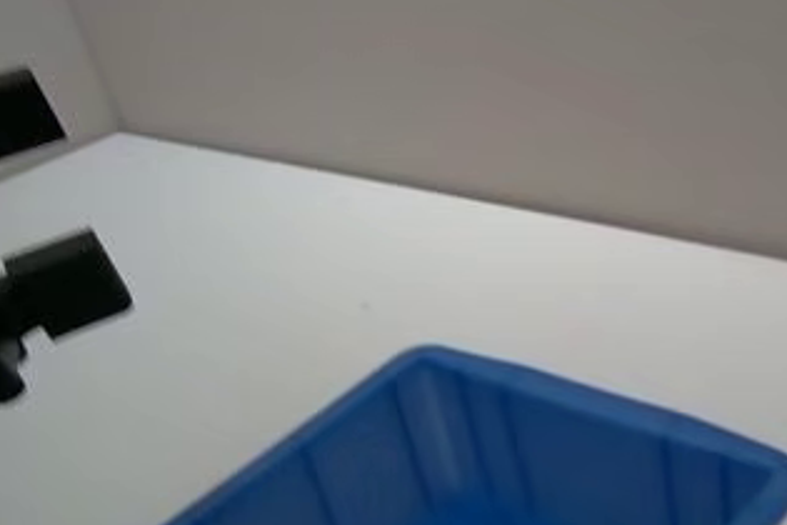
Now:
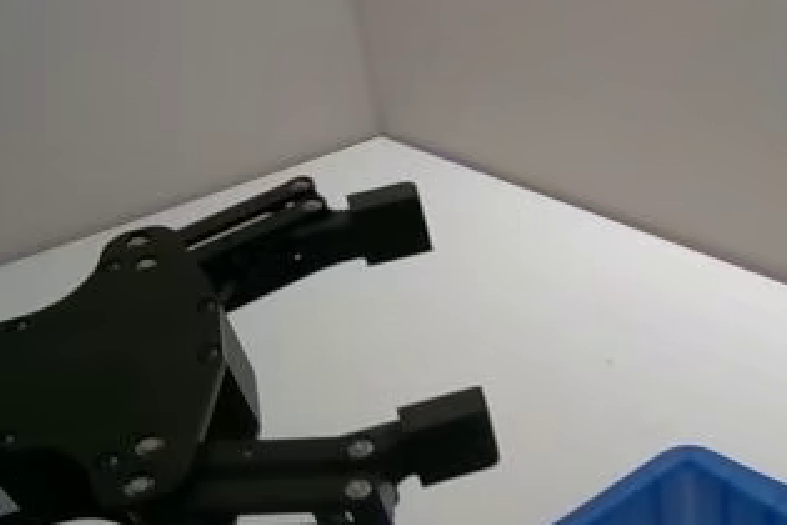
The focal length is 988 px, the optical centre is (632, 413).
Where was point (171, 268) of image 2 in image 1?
out of view
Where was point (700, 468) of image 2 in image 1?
[435, 364]
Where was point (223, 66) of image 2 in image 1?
out of view
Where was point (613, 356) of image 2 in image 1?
[373, 300]
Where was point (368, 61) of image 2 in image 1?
[94, 55]
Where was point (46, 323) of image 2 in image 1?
out of view
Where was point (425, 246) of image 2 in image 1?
[62, 138]
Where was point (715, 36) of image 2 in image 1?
out of view
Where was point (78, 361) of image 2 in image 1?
out of view
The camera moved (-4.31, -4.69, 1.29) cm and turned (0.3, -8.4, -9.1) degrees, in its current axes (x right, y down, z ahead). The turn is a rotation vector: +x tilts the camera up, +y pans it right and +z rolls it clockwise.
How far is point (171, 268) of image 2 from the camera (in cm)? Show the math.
Same point in image 1: out of view, so can't triangulate
Depth ~ 23.2 cm
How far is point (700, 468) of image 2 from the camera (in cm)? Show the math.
Same point in image 1: (435, 364)
Lens distortion: small
With the camera's turn undone = (435, 364) rotated by (-0.3, 8.4, 9.1) degrees = (591, 351)
Shift in y = 351 - 468 = -117 px
Pixels from centre = 351 - 413 = -62 px
Depth = (focal length * move down - pixels from centre * move ahead) / shift = (988 * (-4.69) - (-62) * 1.29) / (-117) = (-4633.72 - (-79.98)) / (-117) = -4553.74 / (-117) = 38.9 cm
